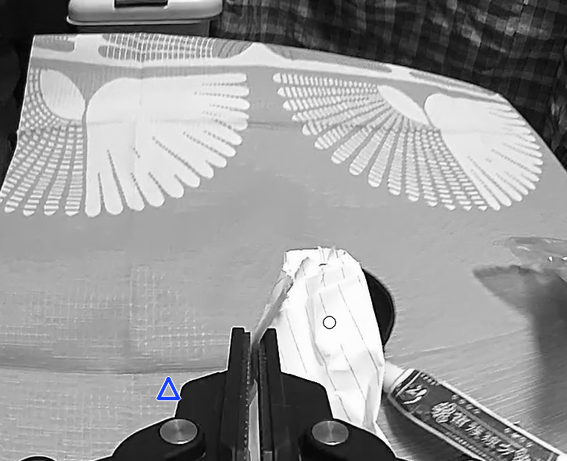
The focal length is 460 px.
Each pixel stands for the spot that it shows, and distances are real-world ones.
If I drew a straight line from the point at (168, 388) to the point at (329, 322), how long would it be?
3.9 inches

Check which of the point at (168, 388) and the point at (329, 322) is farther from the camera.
the point at (168, 388)

